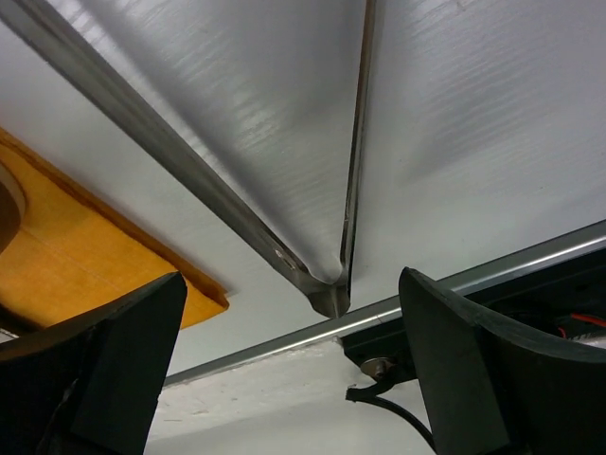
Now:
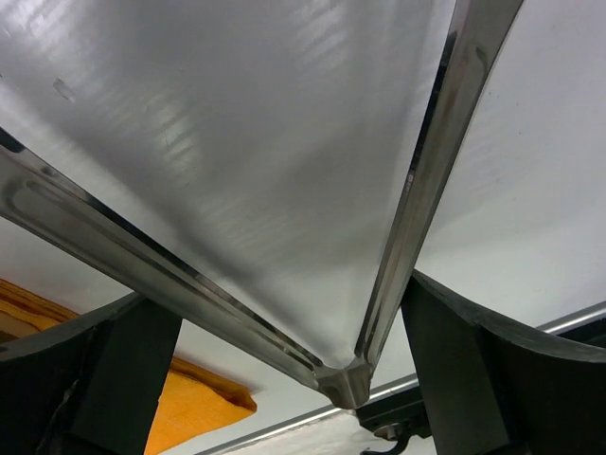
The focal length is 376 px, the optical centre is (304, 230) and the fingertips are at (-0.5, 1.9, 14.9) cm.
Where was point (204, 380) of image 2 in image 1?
[177, 266]
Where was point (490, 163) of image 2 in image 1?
out of view
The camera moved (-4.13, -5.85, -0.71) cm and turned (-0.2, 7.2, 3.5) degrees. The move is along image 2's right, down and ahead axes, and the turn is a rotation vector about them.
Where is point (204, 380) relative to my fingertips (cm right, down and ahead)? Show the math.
In image 1: (177, 266)
Lens distortion: small
Corrected for the turn = (177, 266) rotated by (0.2, -7.2, -3.5) degrees = (124, 276)
Parallax in y = 276 - 380 = -104 px
Pixels from centre = 276 - 230 = 46 px
Depth = (focal length * move down - pixels from centre * move ahead) / parallax = (376 * (-5.85) - 46 * (-0.71)) / (-104) = (-2199.6 - (-32.66)) / (-104) = -2166.94 / (-104) = 20.8 cm
Right of the camera ≈ -5.7 cm
Down from the camera ≈ 8.4 cm
From the fingertips = (right, down, depth) - fingertips = (-5.7, 8.4, 20.8) - (-0.5, 1.9, 14.9) = (-5.2, 6.5, 5.9) cm
Between the fingers? no
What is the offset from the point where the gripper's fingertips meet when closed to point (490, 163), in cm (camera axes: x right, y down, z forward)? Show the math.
In image 1: out of view, so can't triangulate
Estimated depth ≈ 13.3 cm
Right of the camera = (x - centre x) * depth / focal length = (490 - 304) * 13.3 / 376 = 6.6 cm
Down from the camera = (y - centre y) * depth / focal length = (163 - 230) * 13.3 / 376 = -2.4 cm
From the fingertips = (right, down, depth) - fingertips = (6.6, -2.4, 13.3) - (-0.5, 1.9, 14.9) = (7.1, -4.3, -1.6) cm
Between the fingers? no
